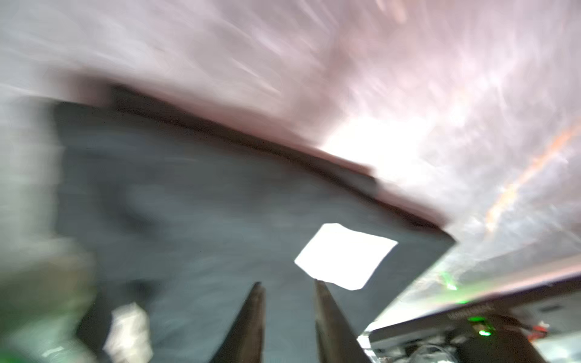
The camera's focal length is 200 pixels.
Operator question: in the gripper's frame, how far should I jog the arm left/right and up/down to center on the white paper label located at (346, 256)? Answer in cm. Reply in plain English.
The alignment correction needed for the white paper label located at (346, 256) in the gripper's own frame is 4.4 cm right and 3.1 cm down.
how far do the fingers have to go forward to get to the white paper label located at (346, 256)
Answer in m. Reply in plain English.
In the pointing direction, the distance still to close between the jaws and the white paper label located at (346, 256) is 0.052 m.
